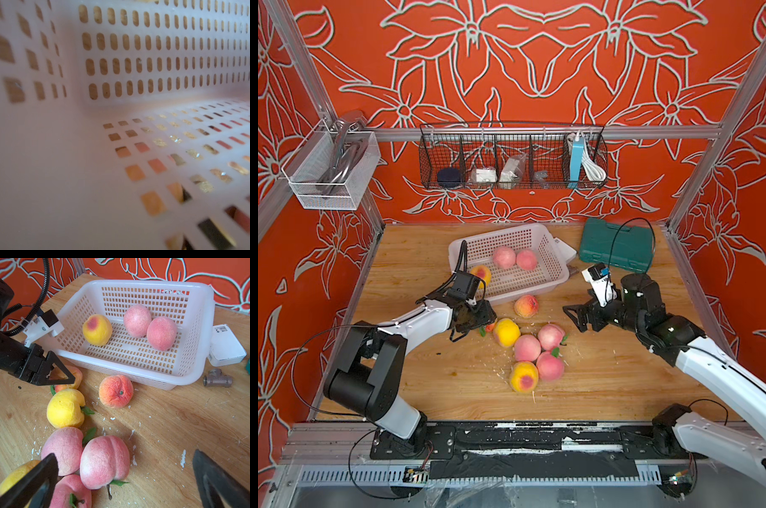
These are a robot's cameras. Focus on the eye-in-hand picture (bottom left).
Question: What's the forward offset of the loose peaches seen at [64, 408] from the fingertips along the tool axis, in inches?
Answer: 6.1

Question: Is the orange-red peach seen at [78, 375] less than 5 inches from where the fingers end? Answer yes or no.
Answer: No

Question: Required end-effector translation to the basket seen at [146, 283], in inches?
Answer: right 2.0 / up 5.3 / forward 14.7

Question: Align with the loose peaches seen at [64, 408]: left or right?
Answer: left

